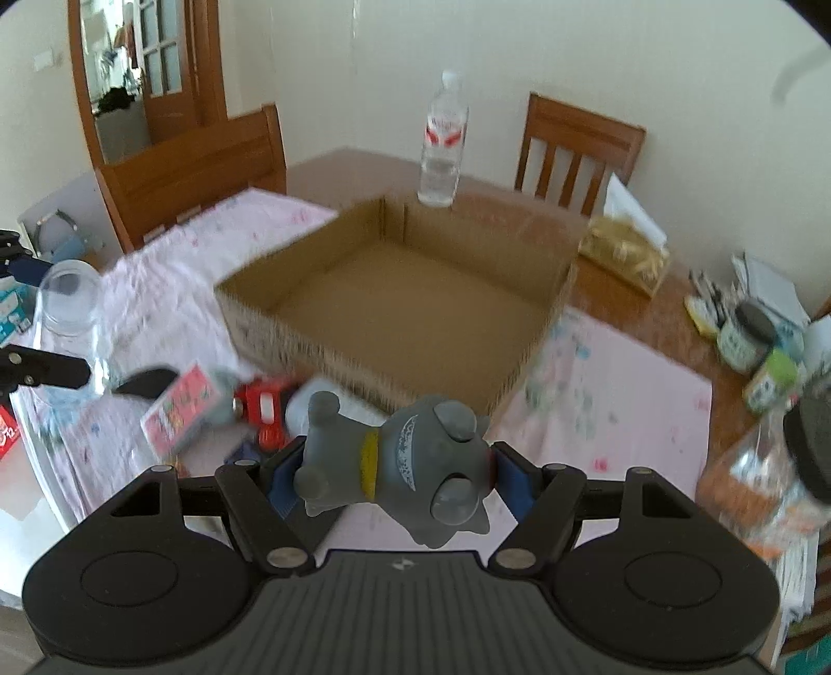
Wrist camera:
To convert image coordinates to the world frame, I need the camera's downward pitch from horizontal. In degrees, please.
45 deg.
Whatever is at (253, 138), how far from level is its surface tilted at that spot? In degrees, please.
76 deg.
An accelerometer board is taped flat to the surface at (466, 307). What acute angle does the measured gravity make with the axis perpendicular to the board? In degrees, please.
0 deg.
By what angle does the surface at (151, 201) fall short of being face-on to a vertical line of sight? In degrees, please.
77 deg.
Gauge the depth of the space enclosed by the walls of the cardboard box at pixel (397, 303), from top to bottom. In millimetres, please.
66 millimetres.
